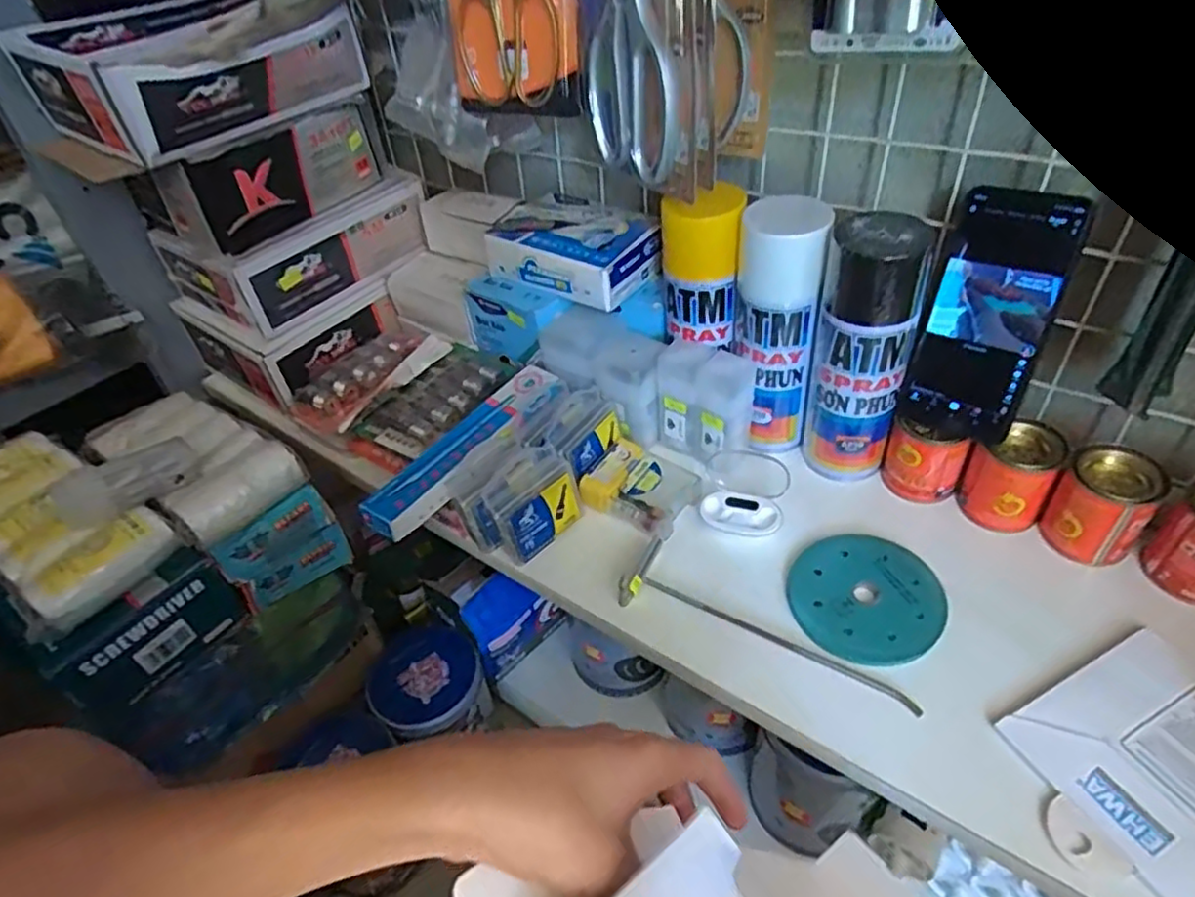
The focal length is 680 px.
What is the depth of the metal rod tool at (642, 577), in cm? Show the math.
Opposite edges: (618, 592), (919, 707)
True span across the line of sight: about 21.9 cm
Apparent span = sqrt((919 - 618)^2 + (707 - 592)^2) = 322 px
Distance = focal length * true span / apparent span = 680 * 21.9 / 322 = 46.2 cm
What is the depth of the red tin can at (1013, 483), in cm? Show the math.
Opposite edges: (1040, 422), (983, 528)
True span across the line of sight: about 8.8 cm
Apparent span = sqrt((1040 - 983)^2 + (528 - 422)^2) = 120 px
Distance = focal length * true span / apparent span = 680 * 8.8 / 120 = 49.9 cm
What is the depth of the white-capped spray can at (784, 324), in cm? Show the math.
Opposite edges: (793, 195), (755, 449)
True span across the line of sight: about 20.1 cm
Apparent span = sqrt((793 - 755)^2 + (449 - 195)^2) = 257 px
Distance = focal length * true span / apparent span = 680 * 20.1 / 257 = 53.2 cm
